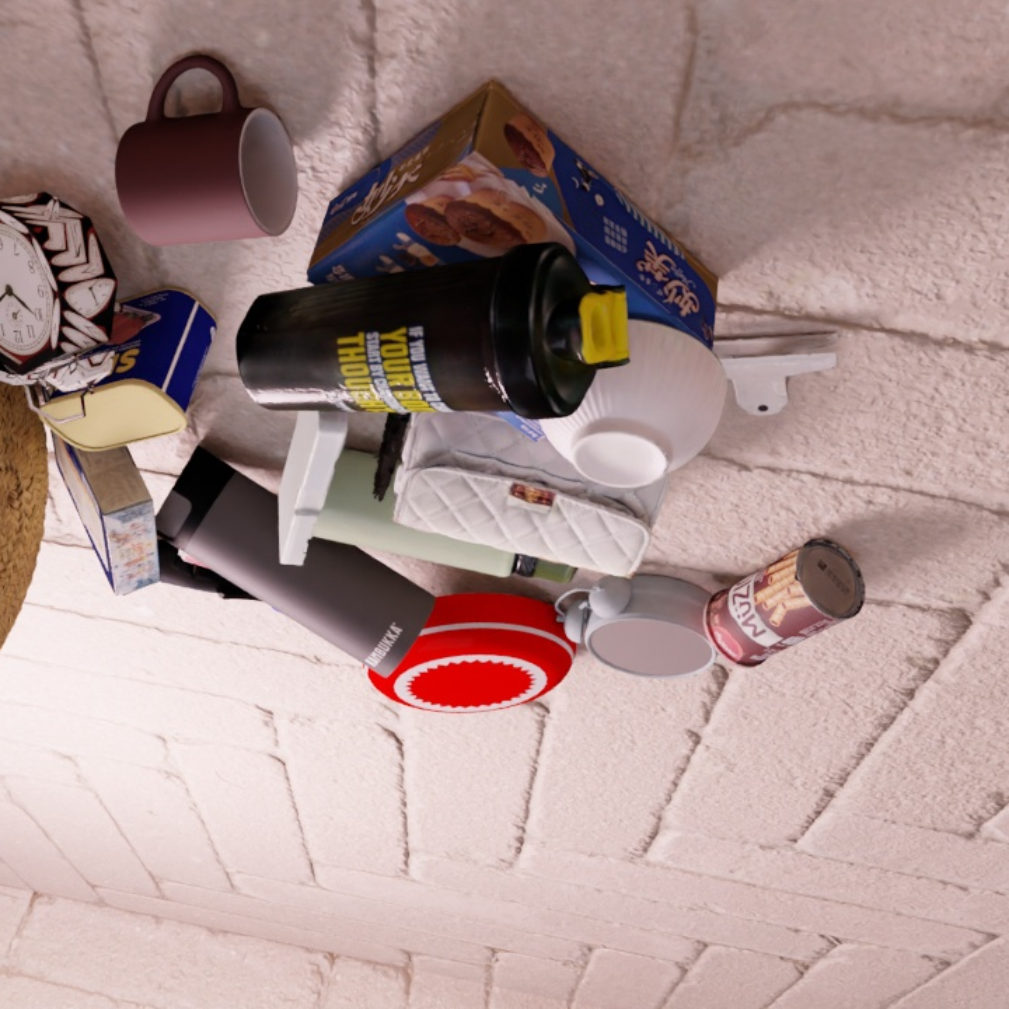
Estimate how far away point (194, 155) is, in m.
0.72
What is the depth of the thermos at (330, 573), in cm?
108.8
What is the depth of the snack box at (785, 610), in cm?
105.4
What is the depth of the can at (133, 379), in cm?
92.8
